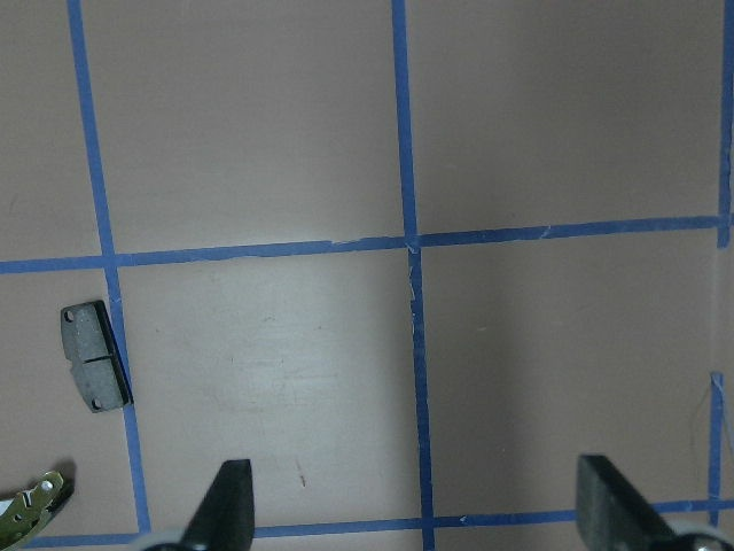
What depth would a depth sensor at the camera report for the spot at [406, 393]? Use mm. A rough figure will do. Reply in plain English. The distance from the camera to the spot at [406, 393] comes out to 435 mm.
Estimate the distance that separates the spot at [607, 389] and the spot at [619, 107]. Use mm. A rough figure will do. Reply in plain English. The direct distance between the spot at [607, 389] and the spot at [619, 107] works out to 222 mm.
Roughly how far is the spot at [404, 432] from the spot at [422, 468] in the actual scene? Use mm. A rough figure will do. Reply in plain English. Straight-line distance, the spot at [404, 432] to the spot at [422, 468]: 36 mm.
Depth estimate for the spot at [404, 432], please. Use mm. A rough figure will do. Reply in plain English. From the viewpoint of this photo, the spot at [404, 432] is 439 mm away.
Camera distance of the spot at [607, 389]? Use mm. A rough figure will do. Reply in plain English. The spot at [607, 389] has a depth from the camera of 432 mm.
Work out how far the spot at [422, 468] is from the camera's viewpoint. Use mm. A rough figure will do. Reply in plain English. The distance from the camera to the spot at [422, 468] is 444 mm.
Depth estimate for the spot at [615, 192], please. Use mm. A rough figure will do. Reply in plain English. The depth at the spot at [615, 192] is 410 mm.
